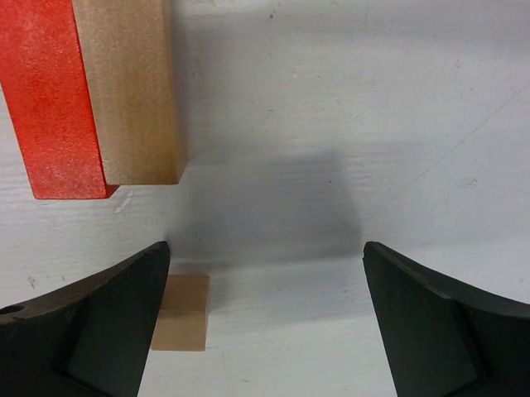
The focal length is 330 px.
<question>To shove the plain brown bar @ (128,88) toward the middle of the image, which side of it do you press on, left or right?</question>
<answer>Left.</answer>
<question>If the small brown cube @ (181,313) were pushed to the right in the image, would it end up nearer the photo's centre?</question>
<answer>Yes.</answer>
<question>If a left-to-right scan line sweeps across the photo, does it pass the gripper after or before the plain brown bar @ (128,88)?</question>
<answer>After.</answer>
